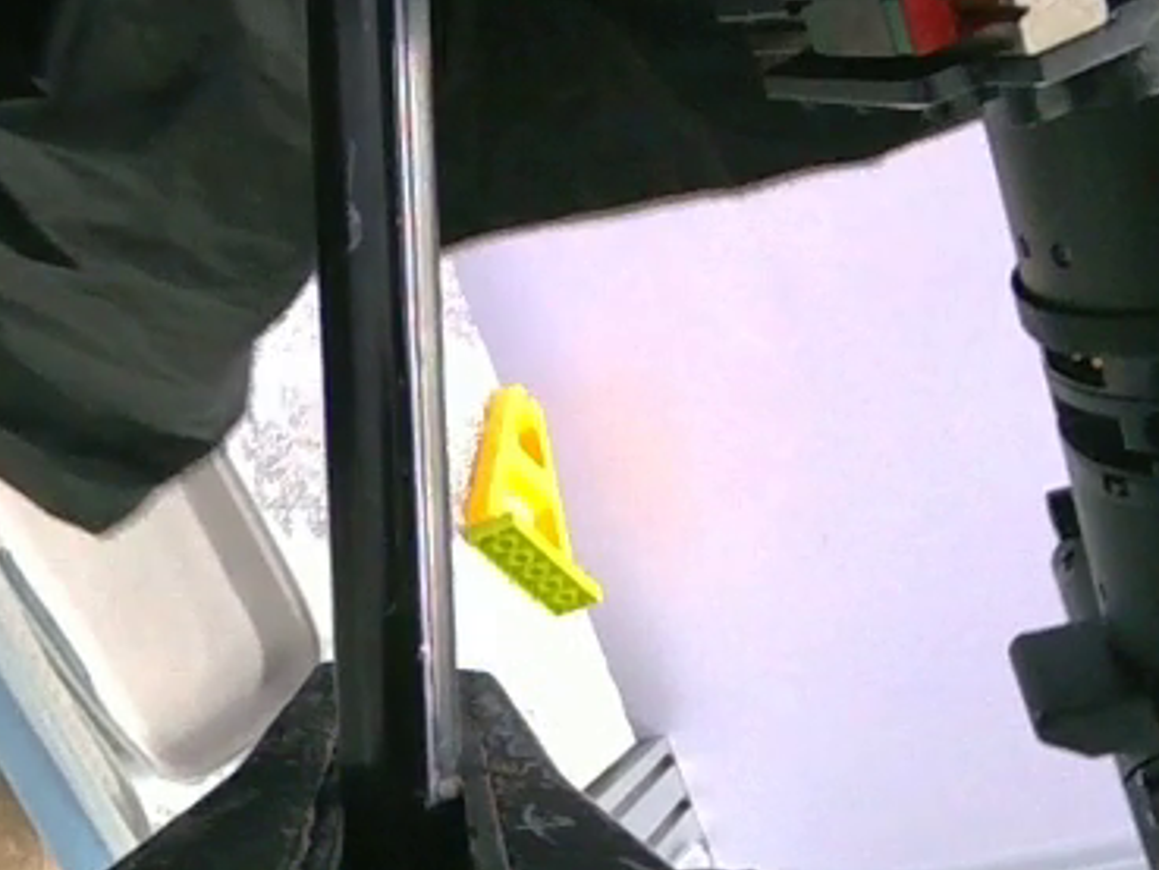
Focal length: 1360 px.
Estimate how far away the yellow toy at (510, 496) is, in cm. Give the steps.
Physical size: about 11.9 cm
Endpoints: (483, 417), (548, 608)
Size in the image = sqrt((548 - 483)^2 + (608 - 417)^2) = 202 px
Distance = focal length * physical size / size in the image = 1360 * 11.9 / 202 = 80.1 cm
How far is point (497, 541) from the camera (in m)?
0.752
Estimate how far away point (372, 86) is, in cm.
10.2
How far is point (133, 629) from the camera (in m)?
0.477
